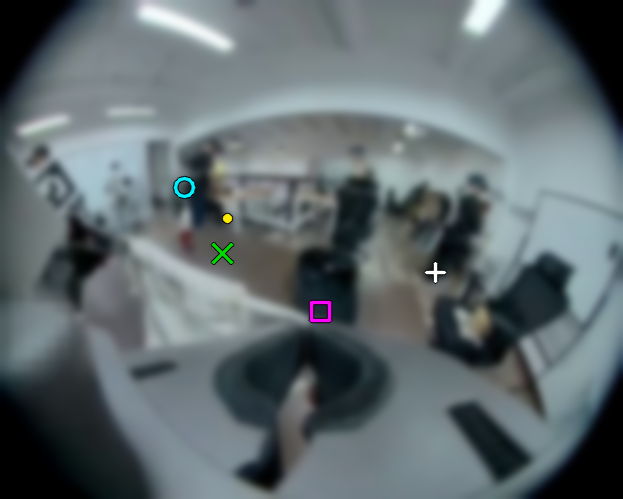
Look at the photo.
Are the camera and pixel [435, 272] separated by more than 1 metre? yes
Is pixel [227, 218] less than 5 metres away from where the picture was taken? yes
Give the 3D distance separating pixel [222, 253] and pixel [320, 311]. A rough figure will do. approx 0.47 metres
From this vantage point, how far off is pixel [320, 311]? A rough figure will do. Estimated at 0.36 metres.
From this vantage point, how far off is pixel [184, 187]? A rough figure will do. It's about 1.60 metres away.
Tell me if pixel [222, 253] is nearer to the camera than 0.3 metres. no
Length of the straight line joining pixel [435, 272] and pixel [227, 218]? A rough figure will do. That's roughly 4.16 metres.
